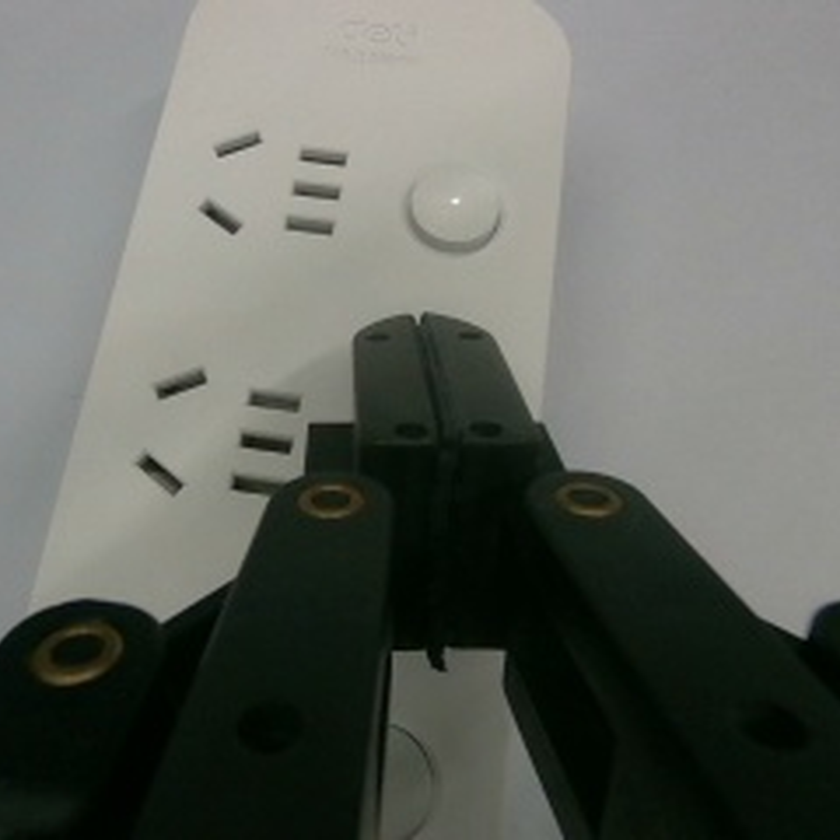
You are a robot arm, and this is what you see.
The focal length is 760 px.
[request] What's the depth to the round white button in inches? Answer in a sentence.
[reply] The depth is 5.0 inches.
[request] Find the true width of the round white button. Measure in inches. Tell me briefly.
[reply] Roughly 0.6 inches.
